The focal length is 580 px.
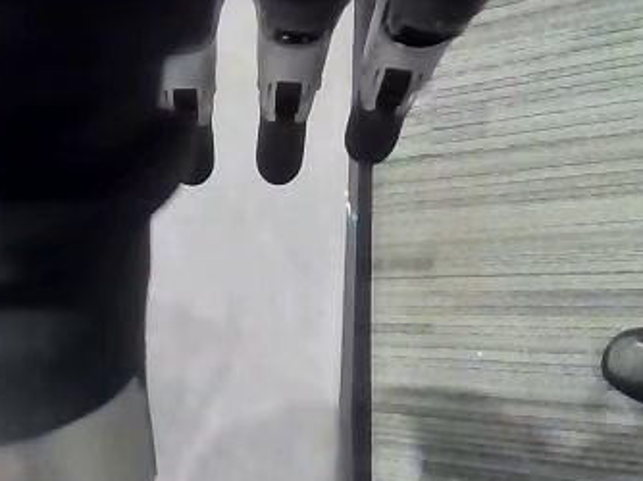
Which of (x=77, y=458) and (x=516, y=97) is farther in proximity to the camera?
(x=516, y=97)

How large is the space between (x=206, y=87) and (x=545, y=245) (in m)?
0.572

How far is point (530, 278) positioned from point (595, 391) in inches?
4.92

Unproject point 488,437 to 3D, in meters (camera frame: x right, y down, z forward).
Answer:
(0.168, 0.203, 0.620)

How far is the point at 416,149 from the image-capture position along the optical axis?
736 mm

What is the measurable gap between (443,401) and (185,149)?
0.620 m

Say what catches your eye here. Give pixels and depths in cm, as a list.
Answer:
- floor (607, 118): 66.6 cm

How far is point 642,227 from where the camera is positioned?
0.627 metres

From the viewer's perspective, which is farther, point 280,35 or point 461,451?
point 461,451

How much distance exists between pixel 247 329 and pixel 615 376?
350mm

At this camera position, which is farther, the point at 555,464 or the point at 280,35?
the point at 555,464

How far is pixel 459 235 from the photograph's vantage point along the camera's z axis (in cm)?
68.9

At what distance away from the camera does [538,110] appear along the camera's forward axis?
2.280 ft

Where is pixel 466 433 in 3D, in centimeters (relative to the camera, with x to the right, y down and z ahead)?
(14.9, 20.3, 62.8)

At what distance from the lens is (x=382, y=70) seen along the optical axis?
0.459 feet

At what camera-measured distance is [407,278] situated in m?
0.698

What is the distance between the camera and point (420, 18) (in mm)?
115

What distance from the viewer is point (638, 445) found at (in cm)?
57.6
